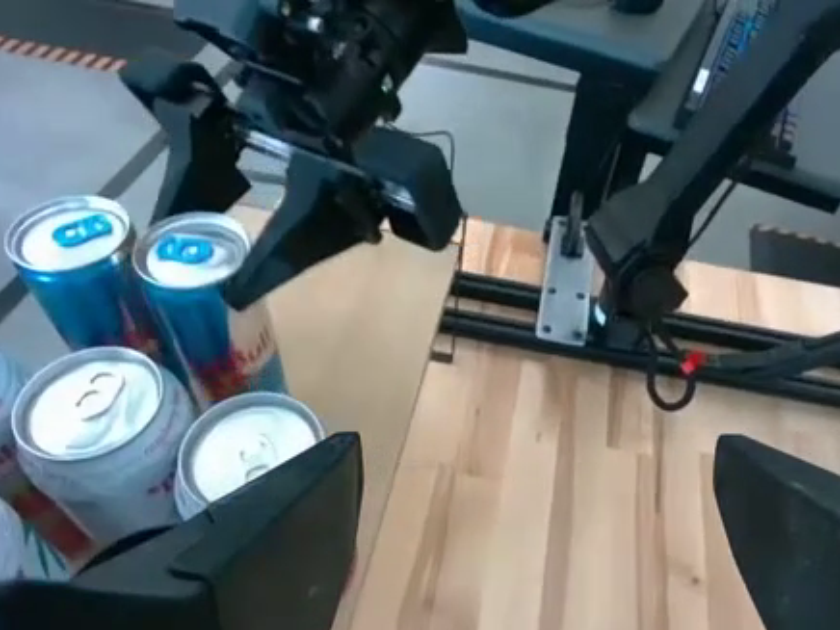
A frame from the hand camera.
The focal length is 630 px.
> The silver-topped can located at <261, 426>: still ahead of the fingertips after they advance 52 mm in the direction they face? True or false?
true
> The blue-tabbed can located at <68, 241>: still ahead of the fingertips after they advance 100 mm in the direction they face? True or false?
true
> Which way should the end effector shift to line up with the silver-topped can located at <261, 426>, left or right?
left
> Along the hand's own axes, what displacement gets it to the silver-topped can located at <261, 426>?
100 mm left, 56 mm down, 124 mm forward
